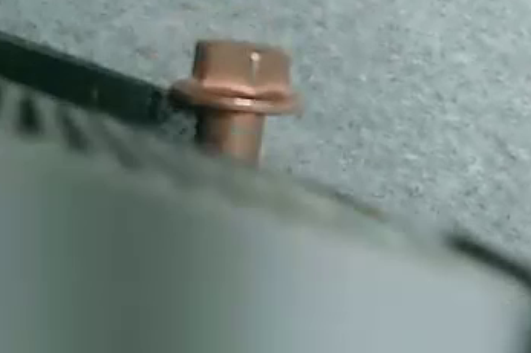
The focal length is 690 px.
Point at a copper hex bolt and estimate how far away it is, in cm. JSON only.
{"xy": [239, 84], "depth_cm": 10.4}
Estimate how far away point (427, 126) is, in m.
0.330
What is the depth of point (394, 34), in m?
0.382
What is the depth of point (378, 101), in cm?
33.5
